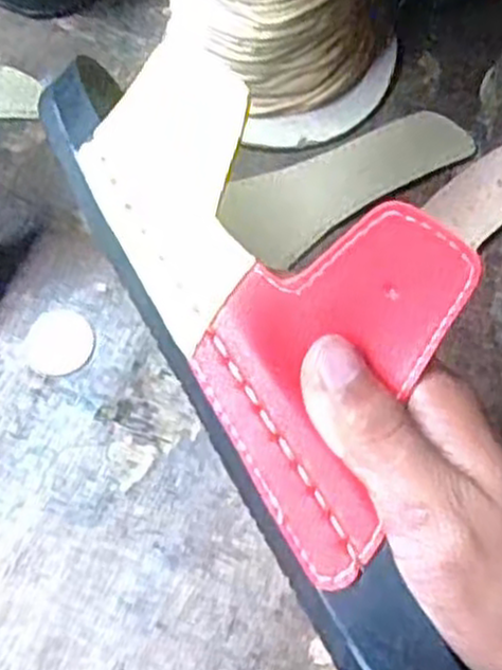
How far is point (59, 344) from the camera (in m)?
0.325
